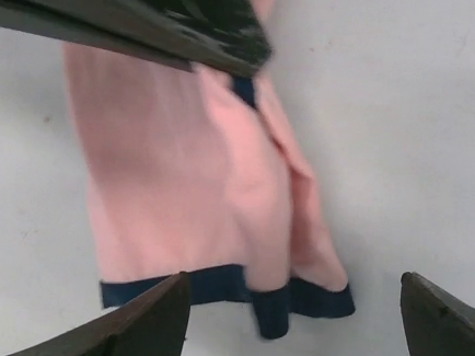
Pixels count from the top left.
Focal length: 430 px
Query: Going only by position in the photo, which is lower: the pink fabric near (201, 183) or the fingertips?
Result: the fingertips
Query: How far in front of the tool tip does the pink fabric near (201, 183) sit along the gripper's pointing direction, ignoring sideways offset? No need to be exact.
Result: 6 cm
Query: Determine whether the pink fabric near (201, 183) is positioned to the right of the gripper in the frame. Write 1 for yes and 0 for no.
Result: 0
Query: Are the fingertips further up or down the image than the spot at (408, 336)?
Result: up
